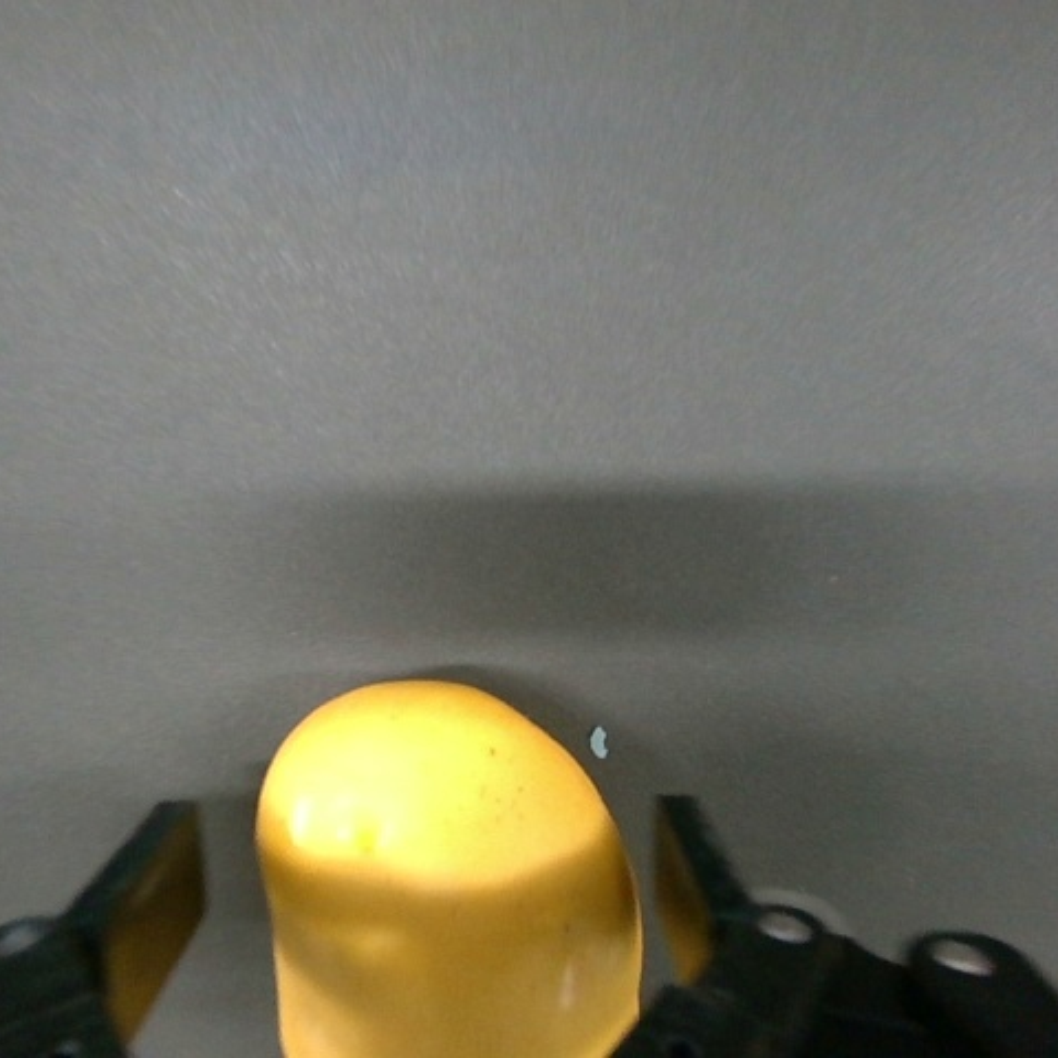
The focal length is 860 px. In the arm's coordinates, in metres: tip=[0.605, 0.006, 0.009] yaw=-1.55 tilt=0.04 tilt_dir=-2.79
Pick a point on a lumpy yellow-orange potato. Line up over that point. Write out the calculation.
Lumpy yellow-orange potato: pixel (446, 871)
Where the gripper would land: (431, 861)
Error right in the picture: about 0.005 m
Error up in the picture: about 0.017 m
Picture right, in the arm's axes = (cos(yaw), sin(yaw)) = (cos(-1.55), sin(-1.55)) = (0.021, -1.000)
Picture up, in the arm's axes = (-sin(yaw), cos(yaw)) = (1.000, 0.021)
Move = error right * picture right + error up * picture up = 0.005 * (0.021, -1.000) + 0.017 * (1.000, 0.021) = (0.017, -0.005) m
Target = tip + move = (0.605, 0.006) + (0.017, -0.005) = (0.622, 0.001) m
Length of the move = sqrt(0.017^2 + (-0.005)^2) = 0.018 m
Lined up before moving (within 0.02 m)? 0.018 < 0.02, so yes
